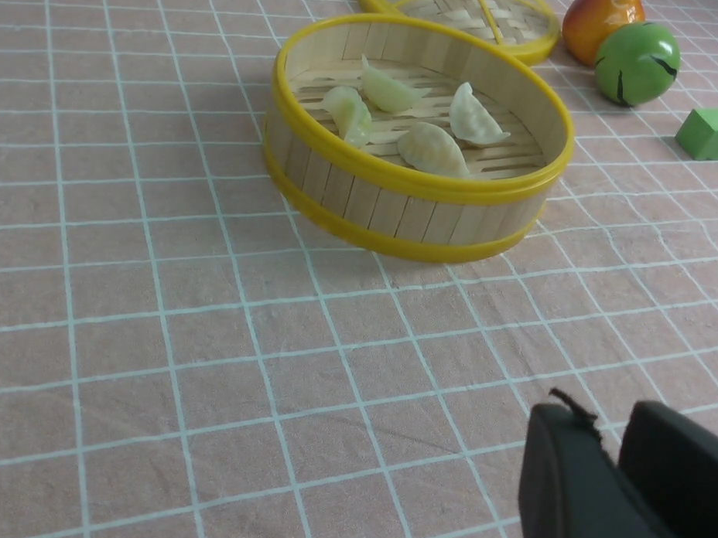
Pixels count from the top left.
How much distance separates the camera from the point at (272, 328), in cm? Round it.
Roughly 41 centimetres from the viewpoint.

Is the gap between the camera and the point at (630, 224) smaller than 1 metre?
yes

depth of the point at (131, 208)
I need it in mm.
Depth: 453 millimetres.

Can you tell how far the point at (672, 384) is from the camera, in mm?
The camera is 464 millimetres from the point at (672, 384).

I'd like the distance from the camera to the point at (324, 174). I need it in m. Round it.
It's roughly 0.46 metres from the lens.

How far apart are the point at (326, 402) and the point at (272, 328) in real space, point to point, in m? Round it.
~0.06 metres

